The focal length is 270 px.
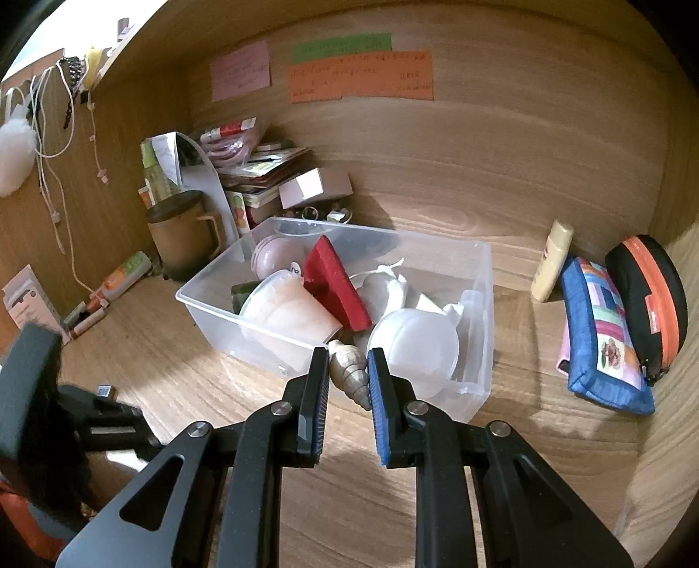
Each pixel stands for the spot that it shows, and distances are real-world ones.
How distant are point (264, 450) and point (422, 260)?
0.243m

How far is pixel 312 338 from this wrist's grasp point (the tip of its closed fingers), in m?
0.070

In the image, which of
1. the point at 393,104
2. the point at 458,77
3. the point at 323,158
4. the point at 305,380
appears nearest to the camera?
the point at 305,380

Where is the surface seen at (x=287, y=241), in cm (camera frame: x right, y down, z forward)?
(-6.7, -5.4, 29.2)

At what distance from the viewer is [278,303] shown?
0.645 ft

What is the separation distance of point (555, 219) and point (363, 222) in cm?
26.5

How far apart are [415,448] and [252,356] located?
0.186m

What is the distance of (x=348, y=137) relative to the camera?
320mm

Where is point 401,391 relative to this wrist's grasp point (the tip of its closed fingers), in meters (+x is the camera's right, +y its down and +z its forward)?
(0.019, 0.001, -0.035)

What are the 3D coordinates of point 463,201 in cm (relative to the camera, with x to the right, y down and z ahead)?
(14.4, -11.1, 30.1)

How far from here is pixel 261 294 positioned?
0.645ft

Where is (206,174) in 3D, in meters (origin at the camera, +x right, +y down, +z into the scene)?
(-0.184, -0.152, 0.295)

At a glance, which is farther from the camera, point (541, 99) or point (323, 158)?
point (323, 158)

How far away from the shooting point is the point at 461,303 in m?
0.269

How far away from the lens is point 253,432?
6.7cm

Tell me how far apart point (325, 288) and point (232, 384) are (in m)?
0.125

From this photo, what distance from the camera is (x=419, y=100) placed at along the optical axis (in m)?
0.249

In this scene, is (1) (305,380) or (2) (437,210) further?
(2) (437,210)

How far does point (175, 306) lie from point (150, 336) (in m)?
0.057

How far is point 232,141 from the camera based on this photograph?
1.010 feet

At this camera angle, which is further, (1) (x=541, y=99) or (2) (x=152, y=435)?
(1) (x=541, y=99)

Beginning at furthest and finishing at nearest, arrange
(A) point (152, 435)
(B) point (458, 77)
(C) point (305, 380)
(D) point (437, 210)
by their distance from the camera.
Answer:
(D) point (437, 210) > (B) point (458, 77) > (A) point (152, 435) > (C) point (305, 380)

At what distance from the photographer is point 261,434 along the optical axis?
6.7cm

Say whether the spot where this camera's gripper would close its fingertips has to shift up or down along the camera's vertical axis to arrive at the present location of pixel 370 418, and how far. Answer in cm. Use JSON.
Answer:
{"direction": "down", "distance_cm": 6.4}

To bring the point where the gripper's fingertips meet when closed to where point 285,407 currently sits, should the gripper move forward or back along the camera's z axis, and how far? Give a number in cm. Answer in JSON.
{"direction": "back", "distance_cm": 5.0}

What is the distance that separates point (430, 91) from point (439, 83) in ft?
0.048

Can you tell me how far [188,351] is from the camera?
255 millimetres
